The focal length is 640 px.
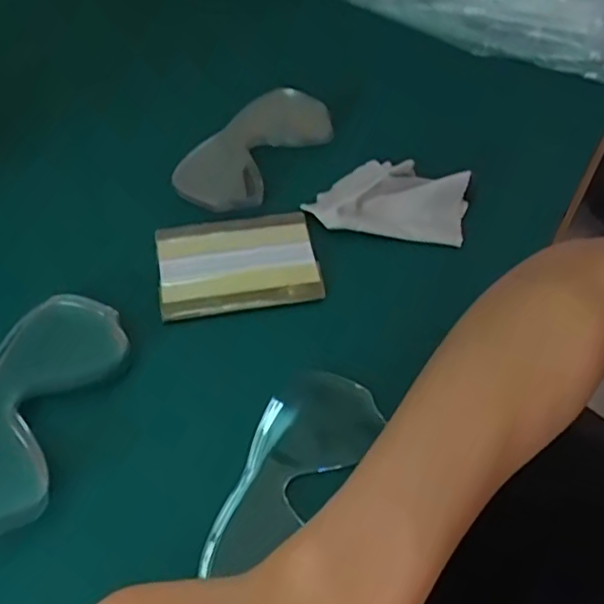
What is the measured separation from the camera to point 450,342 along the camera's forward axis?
30.0cm

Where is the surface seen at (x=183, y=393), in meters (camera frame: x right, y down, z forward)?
(-0.073, 0.056, 0.392)

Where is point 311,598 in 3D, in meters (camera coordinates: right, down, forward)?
(0.003, 0.099, 0.213)

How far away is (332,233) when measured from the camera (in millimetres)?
430

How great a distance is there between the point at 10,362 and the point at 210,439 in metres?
0.125

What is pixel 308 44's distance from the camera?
730mm

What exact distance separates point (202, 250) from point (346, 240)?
0.096 meters

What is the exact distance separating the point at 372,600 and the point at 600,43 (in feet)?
1.649

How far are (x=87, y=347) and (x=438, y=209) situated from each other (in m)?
0.247

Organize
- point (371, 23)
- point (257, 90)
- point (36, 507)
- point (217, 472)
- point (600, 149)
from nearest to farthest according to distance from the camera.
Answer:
point (36, 507)
point (217, 472)
point (600, 149)
point (371, 23)
point (257, 90)

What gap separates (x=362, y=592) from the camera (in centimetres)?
22.1

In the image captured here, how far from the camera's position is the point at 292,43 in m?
0.750

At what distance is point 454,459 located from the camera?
0.876ft

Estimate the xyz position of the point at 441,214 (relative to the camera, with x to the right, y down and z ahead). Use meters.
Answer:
(0.096, -0.060, 0.441)

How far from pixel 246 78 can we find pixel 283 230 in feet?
1.763

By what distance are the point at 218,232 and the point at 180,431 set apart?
0.433 ft

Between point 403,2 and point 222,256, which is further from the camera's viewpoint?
point 403,2

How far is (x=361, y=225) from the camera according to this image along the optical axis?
433mm

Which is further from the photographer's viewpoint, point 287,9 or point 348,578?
point 287,9

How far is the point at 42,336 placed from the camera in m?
0.358

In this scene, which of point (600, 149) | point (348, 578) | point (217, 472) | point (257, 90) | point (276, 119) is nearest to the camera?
point (348, 578)

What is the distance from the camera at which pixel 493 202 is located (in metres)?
0.884

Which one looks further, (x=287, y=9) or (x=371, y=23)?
(x=287, y=9)
